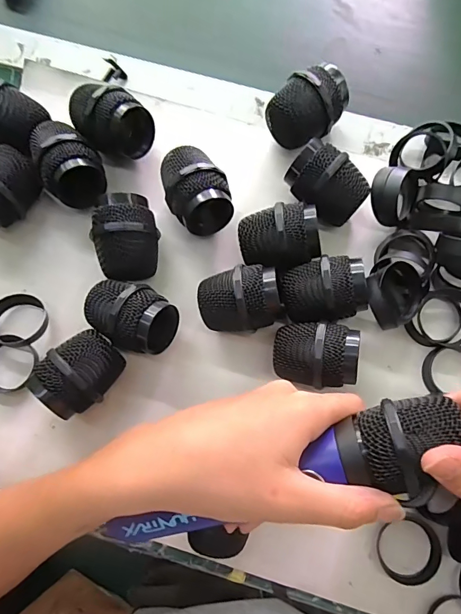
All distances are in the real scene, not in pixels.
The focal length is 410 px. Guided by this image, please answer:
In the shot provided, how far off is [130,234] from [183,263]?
0.048 meters

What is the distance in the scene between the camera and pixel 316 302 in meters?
0.279

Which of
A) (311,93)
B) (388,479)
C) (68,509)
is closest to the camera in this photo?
(388,479)

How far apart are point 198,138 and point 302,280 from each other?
165mm

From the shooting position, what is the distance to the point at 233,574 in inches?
10.73

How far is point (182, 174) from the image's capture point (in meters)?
0.308

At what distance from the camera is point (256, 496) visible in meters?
0.174

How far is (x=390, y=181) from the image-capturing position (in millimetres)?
302

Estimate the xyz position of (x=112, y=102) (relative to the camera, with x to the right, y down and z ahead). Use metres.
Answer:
(-0.086, -0.149, 0.330)

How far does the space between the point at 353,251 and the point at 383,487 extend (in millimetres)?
204

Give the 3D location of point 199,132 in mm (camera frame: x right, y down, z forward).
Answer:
(-24, -146, 368)

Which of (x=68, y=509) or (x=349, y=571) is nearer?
(x=68, y=509)

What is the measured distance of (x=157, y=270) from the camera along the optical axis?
33.2 centimetres

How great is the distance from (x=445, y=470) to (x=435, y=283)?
7.18 inches

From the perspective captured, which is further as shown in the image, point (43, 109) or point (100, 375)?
point (43, 109)

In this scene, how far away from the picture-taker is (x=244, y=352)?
1.038 ft

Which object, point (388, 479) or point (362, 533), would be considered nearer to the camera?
point (388, 479)

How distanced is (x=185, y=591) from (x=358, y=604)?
0.209 m

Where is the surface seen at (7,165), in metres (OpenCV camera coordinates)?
(-0.165, -0.103, 0.334)

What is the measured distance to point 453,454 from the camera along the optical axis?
0.161 meters

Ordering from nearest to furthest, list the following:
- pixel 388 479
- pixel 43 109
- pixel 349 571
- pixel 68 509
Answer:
pixel 388 479
pixel 68 509
pixel 349 571
pixel 43 109

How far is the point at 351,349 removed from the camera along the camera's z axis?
0.866 ft

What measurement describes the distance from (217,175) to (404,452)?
0.765 ft
